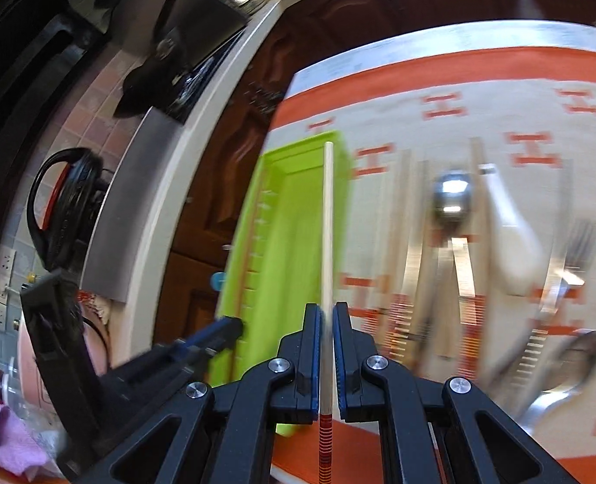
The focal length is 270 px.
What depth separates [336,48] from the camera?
0.772m

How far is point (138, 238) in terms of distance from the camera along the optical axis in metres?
0.417

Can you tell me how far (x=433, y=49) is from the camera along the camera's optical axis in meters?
0.289

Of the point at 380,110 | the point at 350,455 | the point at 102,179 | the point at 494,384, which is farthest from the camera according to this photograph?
the point at 102,179

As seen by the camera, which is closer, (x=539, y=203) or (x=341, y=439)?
(x=539, y=203)

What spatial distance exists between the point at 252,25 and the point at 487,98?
0.708m

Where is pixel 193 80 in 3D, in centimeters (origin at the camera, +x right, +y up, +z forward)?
(-30.9, 45.8, 62.1)

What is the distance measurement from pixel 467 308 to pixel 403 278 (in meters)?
0.064

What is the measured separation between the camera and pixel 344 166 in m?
0.286

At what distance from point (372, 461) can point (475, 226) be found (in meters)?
0.232

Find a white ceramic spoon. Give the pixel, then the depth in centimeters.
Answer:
[512,235], 15.7 centimeters

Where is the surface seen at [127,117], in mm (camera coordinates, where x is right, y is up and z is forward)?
(-530, 377, 629)

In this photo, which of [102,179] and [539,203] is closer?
[539,203]

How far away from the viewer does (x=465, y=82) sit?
23.7 centimetres

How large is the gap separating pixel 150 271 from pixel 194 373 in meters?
0.304

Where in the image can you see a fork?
(572, 253)

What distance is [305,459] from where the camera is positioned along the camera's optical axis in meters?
0.211

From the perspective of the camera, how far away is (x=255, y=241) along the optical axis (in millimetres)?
327

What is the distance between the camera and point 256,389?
0.219 ft
